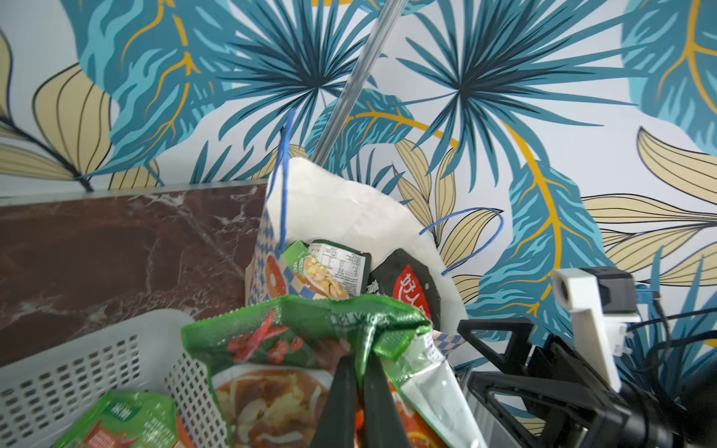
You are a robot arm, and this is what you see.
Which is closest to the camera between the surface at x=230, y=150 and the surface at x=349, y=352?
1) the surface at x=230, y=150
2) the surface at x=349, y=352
2
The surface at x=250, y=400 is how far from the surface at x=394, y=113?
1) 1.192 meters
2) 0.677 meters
2
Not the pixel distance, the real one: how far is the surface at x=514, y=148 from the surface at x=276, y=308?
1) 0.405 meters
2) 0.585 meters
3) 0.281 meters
2
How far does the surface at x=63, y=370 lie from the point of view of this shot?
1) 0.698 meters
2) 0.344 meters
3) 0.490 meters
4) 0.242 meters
4
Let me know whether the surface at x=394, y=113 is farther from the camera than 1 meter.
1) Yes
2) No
2
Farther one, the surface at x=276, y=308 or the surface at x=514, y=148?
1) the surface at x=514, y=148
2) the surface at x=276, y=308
1
